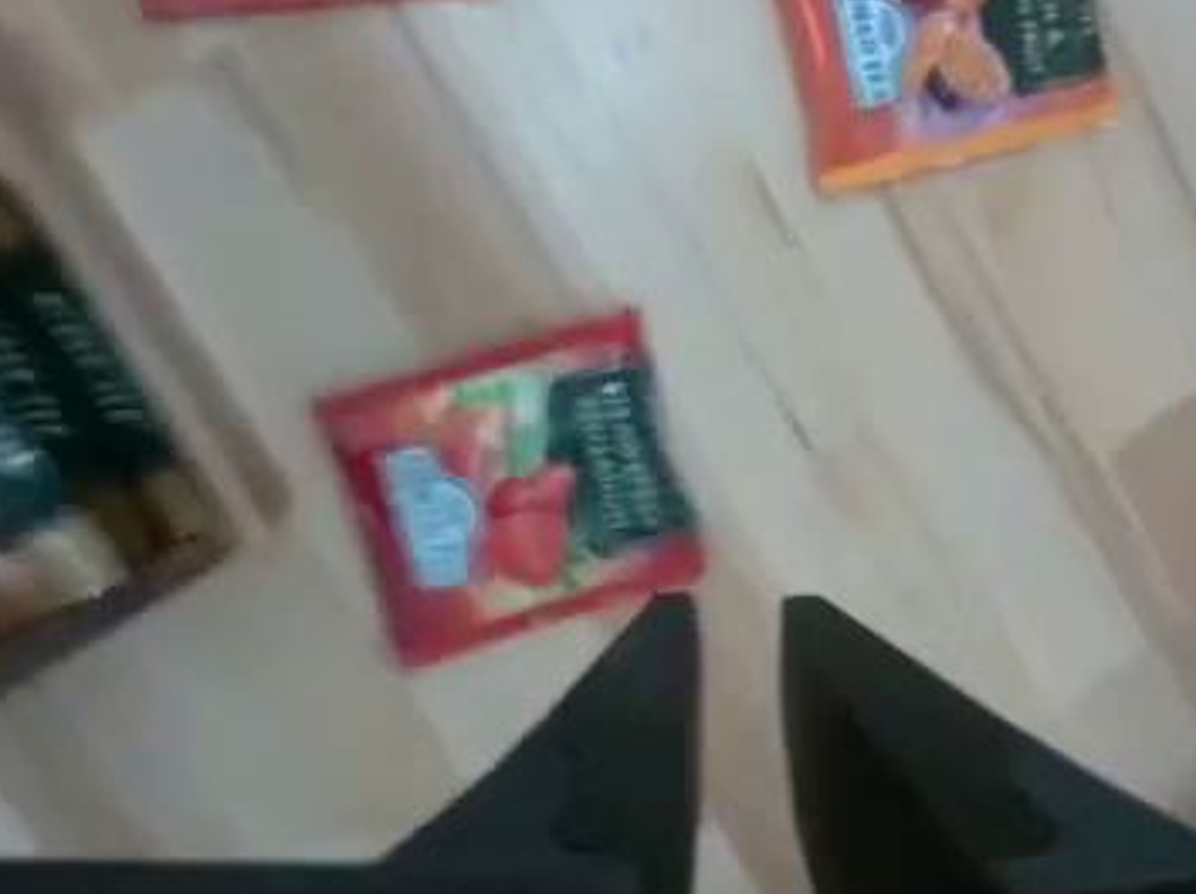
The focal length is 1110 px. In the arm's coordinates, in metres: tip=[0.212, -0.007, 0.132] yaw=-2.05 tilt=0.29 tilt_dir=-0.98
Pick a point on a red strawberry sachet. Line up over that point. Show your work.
Red strawberry sachet: pixel (530, 523)
Going straight down, the gripper lands at: (601, 459)
Offset right in the image ≈ -0.016 m
Offset up in the image ≈ -0.014 m
Image right, in the arm's axes = (cos(yaw), sin(yaw)) = (cos(-2.05), sin(-2.05)) = (-0.461, -0.887)
Image up, in the arm's axes = (-sin(yaw), cos(yaw)) = (0.887, -0.461)
Move = offset right × image right + offset up × image up = -0.016 × (-0.461, -0.887) + (-0.014) × (0.887, -0.461) = (-0.005, 0.021) m
Goal = tip + move = (0.212, -0.007) + (-0.005, 0.021) = (0.207, 0.014) m
Distance to move = √((-0.005)² + 0.021²) = 0.022 m
Lined up before the move (within 0.02 m)? 0.022 ≥ 0.02, so no
